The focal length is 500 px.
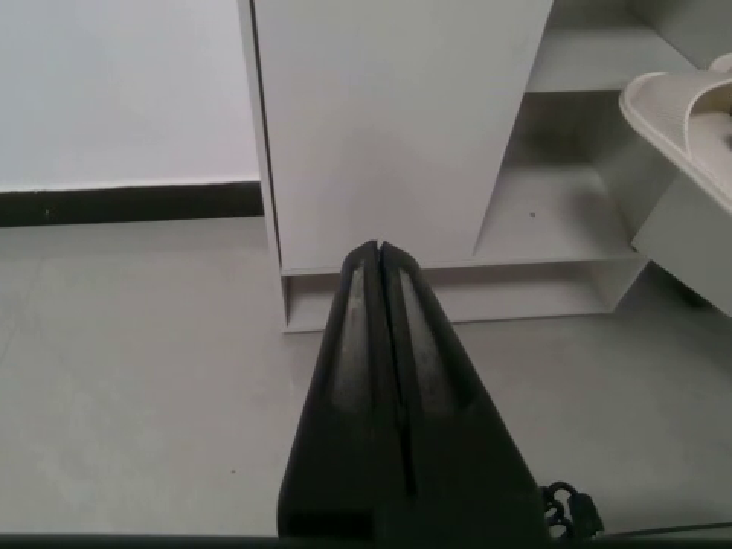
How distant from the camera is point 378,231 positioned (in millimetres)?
529

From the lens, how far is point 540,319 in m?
0.705

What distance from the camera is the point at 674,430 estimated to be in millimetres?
617

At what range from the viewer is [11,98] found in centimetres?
59.8

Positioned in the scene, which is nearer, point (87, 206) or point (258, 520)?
point (258, 520)

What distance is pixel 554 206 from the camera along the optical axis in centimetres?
64.9

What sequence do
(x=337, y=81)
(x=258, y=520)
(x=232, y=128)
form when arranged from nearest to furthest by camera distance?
(x=337, y=81)
(x=258, y=520)
(x=232, y=128)

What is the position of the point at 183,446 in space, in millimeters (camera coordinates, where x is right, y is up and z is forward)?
(-210, -197, 554)

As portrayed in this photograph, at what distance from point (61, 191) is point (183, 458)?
43.0 cm

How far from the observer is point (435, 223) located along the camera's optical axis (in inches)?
21.03

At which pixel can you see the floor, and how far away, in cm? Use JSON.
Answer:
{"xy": [81, 382], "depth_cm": 58.9}

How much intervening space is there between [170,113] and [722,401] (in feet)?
2.636

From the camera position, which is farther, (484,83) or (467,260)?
(467,260)

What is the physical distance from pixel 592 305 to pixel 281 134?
0.515 metres

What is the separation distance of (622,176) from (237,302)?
1.722 feet

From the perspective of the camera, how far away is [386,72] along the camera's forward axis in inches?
15.67

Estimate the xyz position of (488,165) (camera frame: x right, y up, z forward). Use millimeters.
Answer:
(116, 104, 486)

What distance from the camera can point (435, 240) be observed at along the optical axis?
1.813 feet
